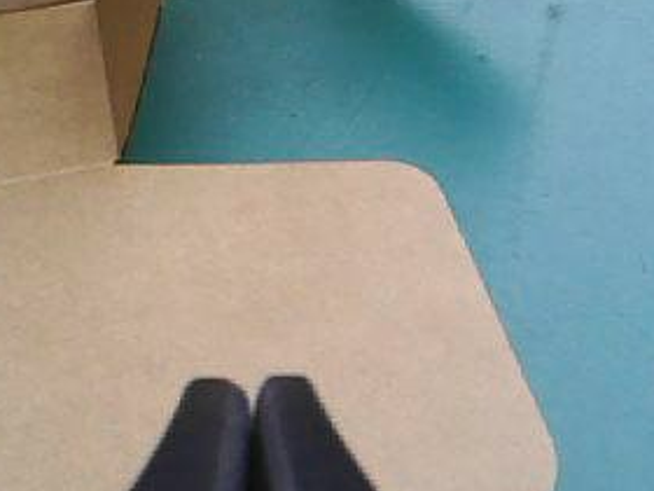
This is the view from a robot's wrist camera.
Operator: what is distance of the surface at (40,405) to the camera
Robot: The depth is 31.1 cm.
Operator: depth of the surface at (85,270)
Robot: Around 34.4 cm.
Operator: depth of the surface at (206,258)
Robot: The surface at (206,258) sits about 34.9 cm away.
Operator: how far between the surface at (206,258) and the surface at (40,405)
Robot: The distance is about 6.8 cm.
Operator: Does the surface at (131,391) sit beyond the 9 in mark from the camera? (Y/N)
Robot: Y
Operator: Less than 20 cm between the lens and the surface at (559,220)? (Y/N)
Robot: N
